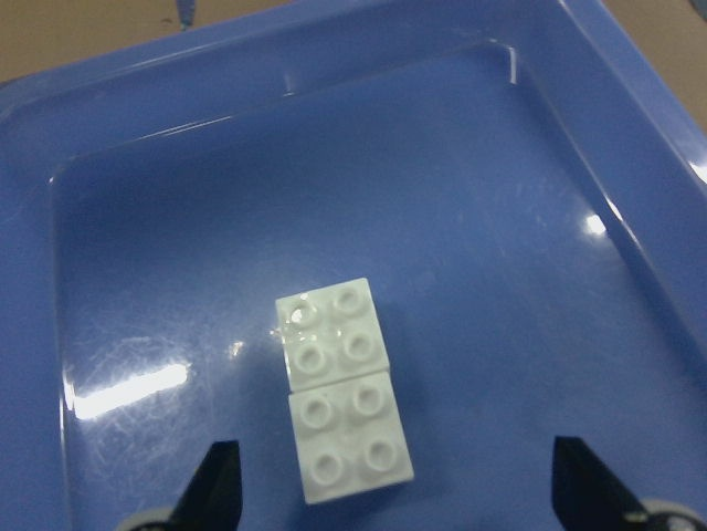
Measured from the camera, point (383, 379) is 16 cm away.
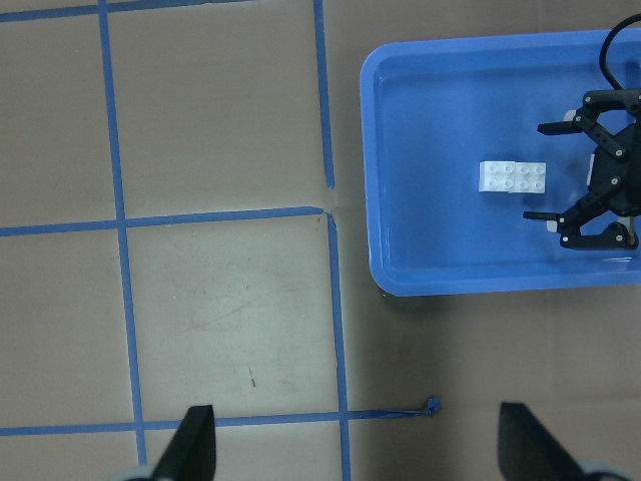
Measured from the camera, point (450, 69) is 51 cm away.
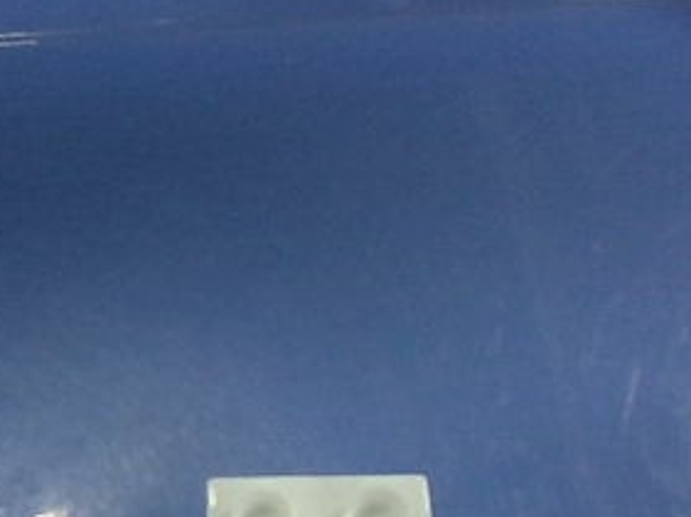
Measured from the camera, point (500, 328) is 21 cm away.
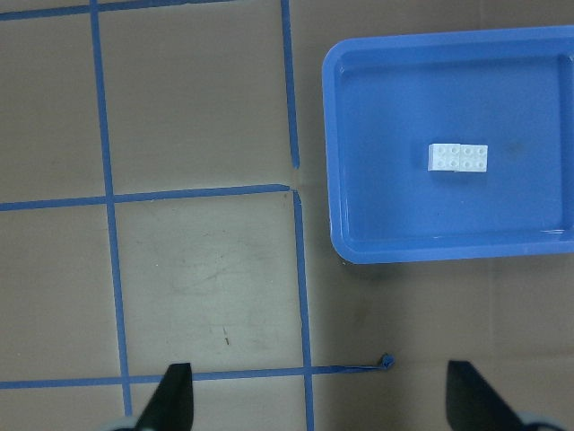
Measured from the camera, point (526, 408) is 54 cm away.
